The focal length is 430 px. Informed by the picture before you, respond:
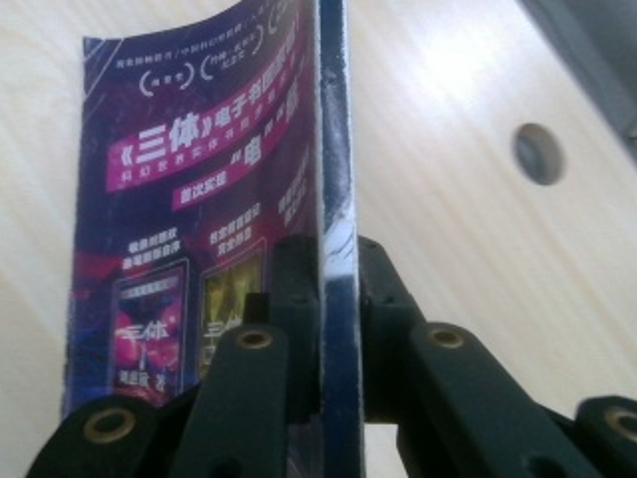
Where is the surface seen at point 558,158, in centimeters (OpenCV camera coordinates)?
(18.2, -6.2, 34.6)

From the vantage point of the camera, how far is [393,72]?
0.30 metres

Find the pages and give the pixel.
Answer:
[190,228]

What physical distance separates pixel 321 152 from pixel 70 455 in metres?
0.06

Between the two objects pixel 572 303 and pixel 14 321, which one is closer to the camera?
pixel 14 321

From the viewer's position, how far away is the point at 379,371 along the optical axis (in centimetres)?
7.9

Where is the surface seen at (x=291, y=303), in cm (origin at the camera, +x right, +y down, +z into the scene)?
(-0.5, 1.2, 7.8)

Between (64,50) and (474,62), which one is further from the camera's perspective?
(474,62)

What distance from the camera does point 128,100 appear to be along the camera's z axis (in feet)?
0.72

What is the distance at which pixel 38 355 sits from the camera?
180mm

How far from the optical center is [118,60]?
22.4cm

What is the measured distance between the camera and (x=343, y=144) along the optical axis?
0.09 meters

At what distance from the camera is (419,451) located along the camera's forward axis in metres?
0.07

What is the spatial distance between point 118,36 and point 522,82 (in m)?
0.29

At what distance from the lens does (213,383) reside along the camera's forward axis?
0.197 feet

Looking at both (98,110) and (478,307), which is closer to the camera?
(98,110)

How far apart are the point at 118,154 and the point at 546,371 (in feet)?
0.97

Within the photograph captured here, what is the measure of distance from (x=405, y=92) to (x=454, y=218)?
0.09 metres
